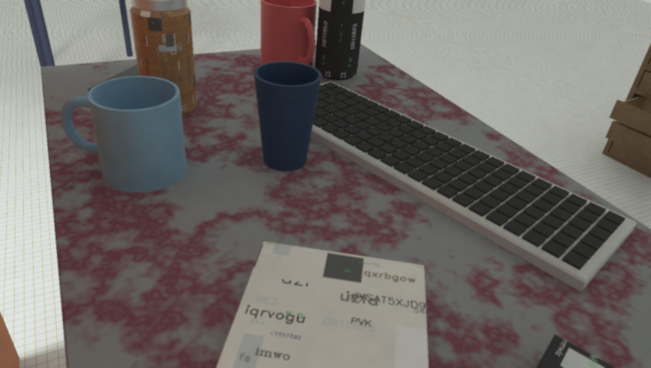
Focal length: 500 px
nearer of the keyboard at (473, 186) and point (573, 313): point (573, 313)
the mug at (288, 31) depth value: 74.4 cm
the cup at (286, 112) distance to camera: 49.8 cm
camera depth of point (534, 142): 199.5 cm
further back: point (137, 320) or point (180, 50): point (180, 50)
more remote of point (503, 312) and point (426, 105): point (426, 105)
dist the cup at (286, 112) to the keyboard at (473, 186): 20.9 cm
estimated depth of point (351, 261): 39.2 cm
